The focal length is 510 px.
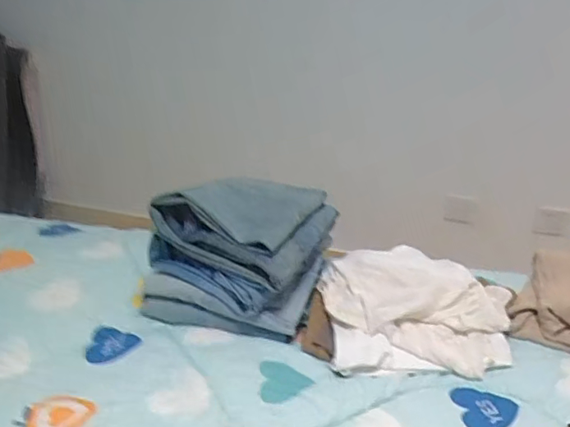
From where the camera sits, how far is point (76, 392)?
0.738 m

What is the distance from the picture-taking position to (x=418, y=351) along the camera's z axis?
79.0cm

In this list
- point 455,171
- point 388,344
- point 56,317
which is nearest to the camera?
point 388,344

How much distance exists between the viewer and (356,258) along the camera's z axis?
3.022 ft

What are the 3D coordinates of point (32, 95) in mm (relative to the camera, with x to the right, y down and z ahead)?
(-1033, -482, 2071)

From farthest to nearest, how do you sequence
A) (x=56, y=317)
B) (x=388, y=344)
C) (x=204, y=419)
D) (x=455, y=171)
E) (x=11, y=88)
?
(x=11, y=88)
(x=455, y=171)
(x=56, y=317)
(x=388, y=344)
(x=204, y=419)

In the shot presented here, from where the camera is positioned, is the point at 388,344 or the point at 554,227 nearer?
the point at 388,344

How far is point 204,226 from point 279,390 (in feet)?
0.960

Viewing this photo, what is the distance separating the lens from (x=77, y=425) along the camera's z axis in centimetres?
68.8

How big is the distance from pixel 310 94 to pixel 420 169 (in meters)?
0.940

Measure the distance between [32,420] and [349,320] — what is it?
478 millimetres

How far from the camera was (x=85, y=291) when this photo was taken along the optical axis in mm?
924

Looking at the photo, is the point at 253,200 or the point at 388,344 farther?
the point at 253,200

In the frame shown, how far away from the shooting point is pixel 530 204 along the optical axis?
5.260ft

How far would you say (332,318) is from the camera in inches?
33.17

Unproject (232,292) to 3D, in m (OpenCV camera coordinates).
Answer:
(-0.087, 0.132, 0.846)

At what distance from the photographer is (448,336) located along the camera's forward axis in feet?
2.623

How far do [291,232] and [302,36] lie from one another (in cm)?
51.9

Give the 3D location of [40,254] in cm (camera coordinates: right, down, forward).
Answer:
(-48.7, 8.3, 101.0)

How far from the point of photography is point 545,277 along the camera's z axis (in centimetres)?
82.4

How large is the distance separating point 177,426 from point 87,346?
0.238 m

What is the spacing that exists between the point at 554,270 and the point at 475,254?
2.764 ft
